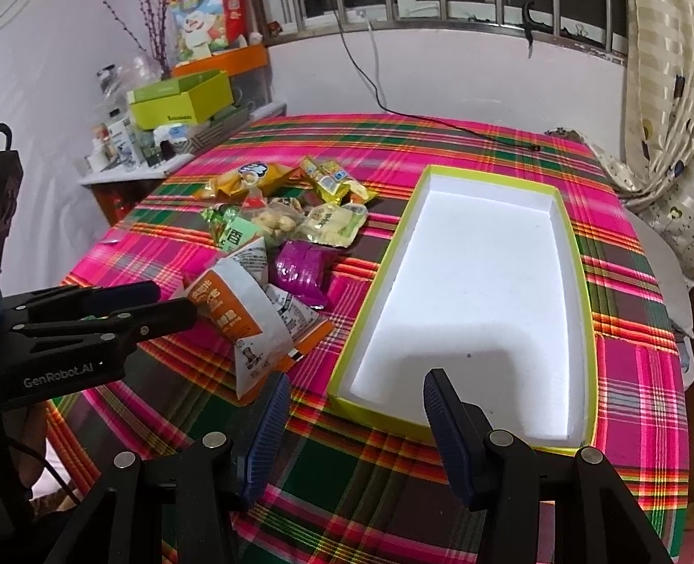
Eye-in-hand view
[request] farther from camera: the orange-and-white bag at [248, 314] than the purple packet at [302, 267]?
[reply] No.
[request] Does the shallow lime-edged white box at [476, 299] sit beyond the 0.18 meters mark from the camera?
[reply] Yes.
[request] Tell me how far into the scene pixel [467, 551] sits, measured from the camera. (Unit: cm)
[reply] 11.4 centimeters.
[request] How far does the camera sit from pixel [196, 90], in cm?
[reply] 58.1 centimeters.
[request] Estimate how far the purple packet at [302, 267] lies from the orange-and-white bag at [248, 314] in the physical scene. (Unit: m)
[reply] 0.069 meters.
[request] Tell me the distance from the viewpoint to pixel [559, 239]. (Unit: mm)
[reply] 253 millimeters.
